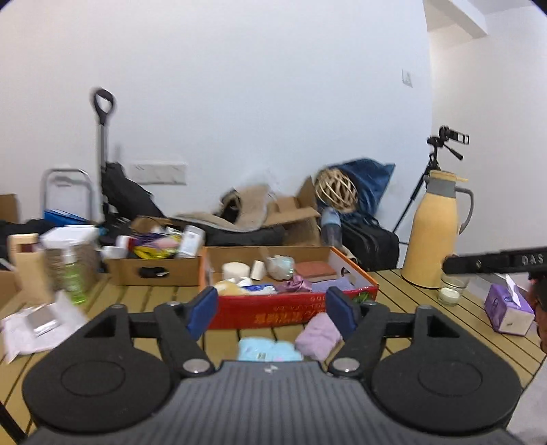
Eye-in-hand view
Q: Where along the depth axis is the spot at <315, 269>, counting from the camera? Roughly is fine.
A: 61 centimeters
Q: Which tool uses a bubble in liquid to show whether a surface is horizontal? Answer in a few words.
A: A spirit level
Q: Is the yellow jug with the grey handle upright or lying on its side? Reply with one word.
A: Upright
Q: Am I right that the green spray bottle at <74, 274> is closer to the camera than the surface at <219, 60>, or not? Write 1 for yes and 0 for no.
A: 1
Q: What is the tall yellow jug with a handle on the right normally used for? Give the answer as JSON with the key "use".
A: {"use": "holding and pouring drinks"}
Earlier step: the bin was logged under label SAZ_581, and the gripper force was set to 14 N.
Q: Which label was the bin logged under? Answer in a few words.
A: SAZ_581
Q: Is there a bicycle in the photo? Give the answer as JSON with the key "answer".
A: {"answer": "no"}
